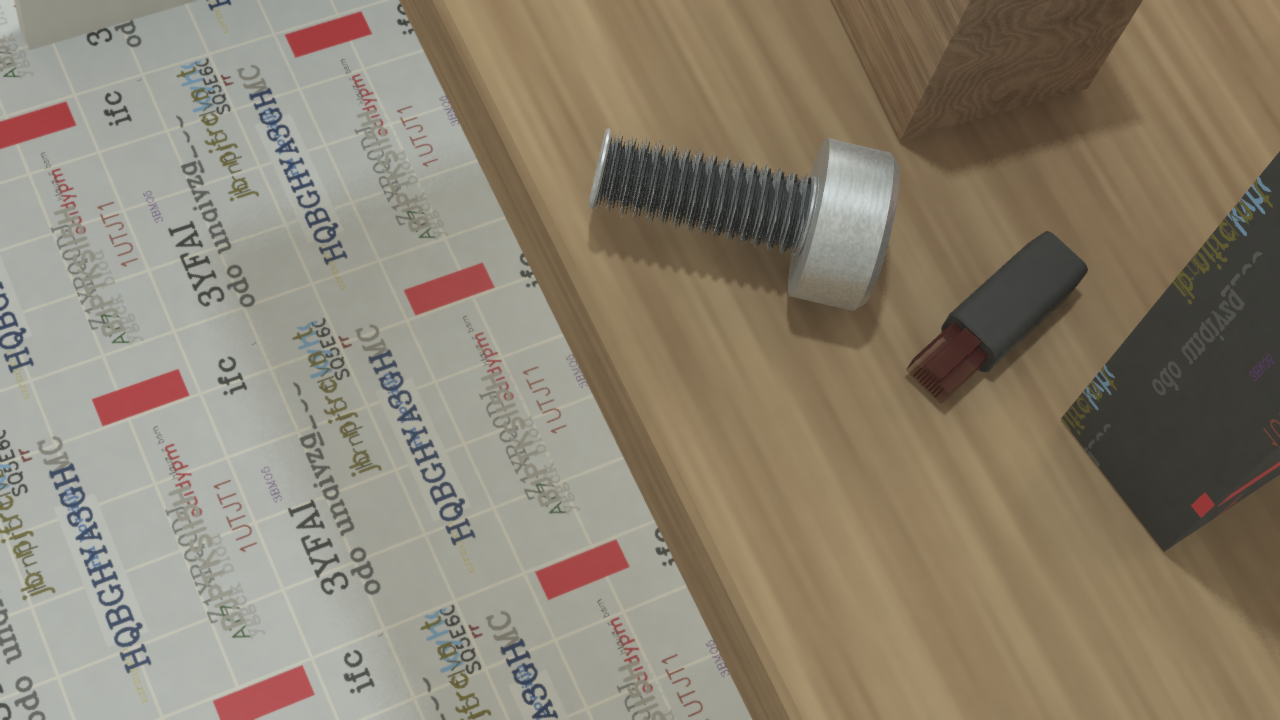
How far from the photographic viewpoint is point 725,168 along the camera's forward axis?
49.2cm

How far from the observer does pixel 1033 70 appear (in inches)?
20.65

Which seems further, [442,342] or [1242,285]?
[442,342]

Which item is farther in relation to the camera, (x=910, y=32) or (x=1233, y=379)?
(x=910, y=32)

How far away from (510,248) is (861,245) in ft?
3.184

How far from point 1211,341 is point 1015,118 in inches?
4.69

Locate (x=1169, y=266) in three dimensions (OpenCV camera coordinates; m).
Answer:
(0.132, -0.023, 0.530)

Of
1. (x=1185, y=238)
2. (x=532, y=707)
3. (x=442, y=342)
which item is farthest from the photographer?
(x=442, y=342)

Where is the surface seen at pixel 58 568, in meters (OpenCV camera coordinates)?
(-0.356, 0.128, 1.303)

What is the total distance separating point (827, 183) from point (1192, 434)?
0.320 ft

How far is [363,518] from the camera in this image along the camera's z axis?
134.5 centimetres

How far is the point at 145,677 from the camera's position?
1.282 m

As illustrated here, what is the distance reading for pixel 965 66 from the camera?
0.508 m

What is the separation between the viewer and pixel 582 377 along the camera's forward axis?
4.619 feet

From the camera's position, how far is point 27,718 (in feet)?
4.140

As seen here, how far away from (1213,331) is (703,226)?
12.1 cm

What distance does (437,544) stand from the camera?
52.93 inches
